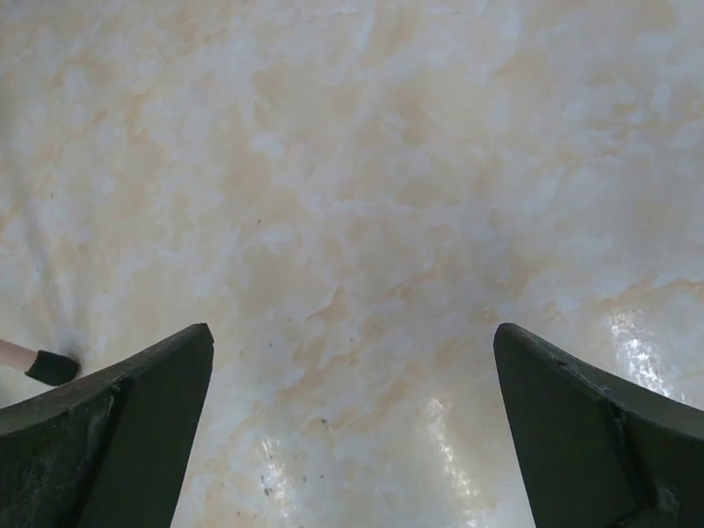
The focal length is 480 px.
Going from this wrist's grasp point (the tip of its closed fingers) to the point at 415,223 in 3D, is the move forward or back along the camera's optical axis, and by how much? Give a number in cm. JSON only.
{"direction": "forward", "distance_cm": 10.4}

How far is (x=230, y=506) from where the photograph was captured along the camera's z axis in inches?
10.57

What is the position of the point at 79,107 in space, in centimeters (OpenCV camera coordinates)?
(-20.1, -11.6, 35.4)

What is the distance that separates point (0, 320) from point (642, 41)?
44.6 cm

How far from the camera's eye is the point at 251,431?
0.270m

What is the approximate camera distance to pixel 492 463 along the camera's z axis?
0.223 meters

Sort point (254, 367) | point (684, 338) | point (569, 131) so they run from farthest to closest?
point (254, 367), point (569, 131), point (684, 338)

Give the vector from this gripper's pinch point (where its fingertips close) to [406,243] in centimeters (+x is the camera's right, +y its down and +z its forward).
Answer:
(2.9, -3.2, 10.4)

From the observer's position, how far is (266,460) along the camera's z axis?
264 mm

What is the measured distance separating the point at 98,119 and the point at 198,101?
0.284ft

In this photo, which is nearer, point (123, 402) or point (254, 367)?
point (123, 402)

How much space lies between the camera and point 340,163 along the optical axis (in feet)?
0.896

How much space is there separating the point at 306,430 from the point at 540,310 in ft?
0.453

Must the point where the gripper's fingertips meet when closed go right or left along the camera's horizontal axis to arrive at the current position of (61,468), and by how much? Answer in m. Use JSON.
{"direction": "left", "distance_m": 0.046}

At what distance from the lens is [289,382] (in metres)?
0.266

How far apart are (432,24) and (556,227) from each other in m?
0.133

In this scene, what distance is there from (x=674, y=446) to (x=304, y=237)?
22.7 cm

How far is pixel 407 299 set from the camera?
24.9 cm

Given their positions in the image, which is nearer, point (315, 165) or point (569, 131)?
point (569, 131)

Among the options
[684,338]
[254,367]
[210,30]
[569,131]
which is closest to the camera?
[684,338]

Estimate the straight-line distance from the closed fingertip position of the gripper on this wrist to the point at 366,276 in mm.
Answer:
111

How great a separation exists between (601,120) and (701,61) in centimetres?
5.0

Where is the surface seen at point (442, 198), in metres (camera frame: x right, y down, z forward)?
(0.048, -0.034, 0.249)

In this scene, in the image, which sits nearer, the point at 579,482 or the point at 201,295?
the point at 579,482

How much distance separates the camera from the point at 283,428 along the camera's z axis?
263 millimetres

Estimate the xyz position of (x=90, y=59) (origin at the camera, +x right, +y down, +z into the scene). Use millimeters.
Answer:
(-194, -152, 356)

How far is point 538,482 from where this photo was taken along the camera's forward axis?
11.2 cm
